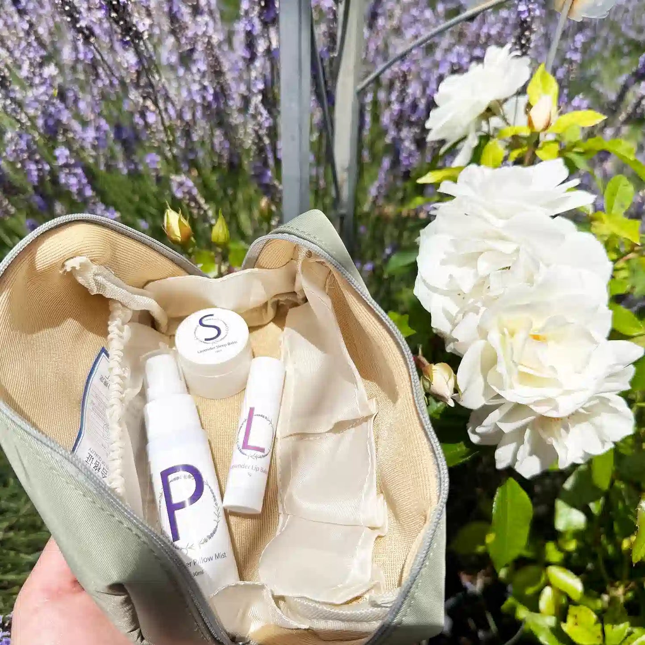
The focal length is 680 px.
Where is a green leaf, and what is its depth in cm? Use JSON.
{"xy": [509, 523], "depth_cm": 31.9}
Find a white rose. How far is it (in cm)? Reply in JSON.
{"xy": [493, 253], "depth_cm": 27.3}
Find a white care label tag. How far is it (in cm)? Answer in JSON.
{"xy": [95, 418], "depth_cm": 34.4}
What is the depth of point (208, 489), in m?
0.358
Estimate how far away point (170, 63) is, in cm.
38.4
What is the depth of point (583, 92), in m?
0.401
